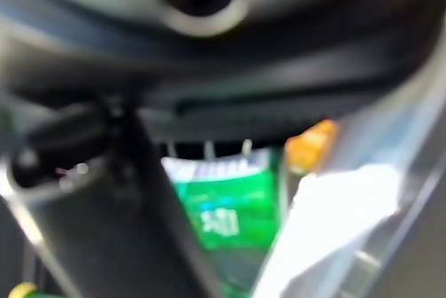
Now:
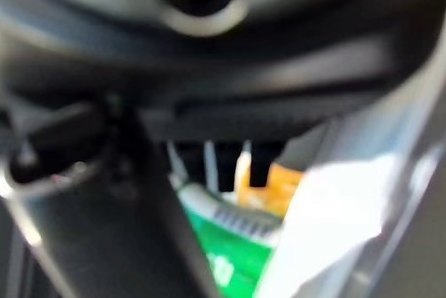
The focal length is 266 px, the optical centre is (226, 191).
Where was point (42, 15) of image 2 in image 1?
on the gripper
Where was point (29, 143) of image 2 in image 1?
on the gripper
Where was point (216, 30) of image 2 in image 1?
on the gripper
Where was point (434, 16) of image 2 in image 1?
on the gripper
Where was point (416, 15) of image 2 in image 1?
on the gripper
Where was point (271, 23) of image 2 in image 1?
on the gripper
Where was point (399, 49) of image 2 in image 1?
on the gripper
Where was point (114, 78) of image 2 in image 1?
on the gripper
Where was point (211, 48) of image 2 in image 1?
on the gripper
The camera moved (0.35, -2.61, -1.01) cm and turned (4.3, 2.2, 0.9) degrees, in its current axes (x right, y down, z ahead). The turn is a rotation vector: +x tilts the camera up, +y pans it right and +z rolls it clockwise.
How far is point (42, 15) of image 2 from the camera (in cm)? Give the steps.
Match in image 1: it moves with the camera, so can't triangulate
Depth by eye ~ 4.3 cm
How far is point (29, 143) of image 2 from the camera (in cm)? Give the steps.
Match in image 1: it moves with the camera, so can't triangulate
Depth by eye ~ 5.2 cm
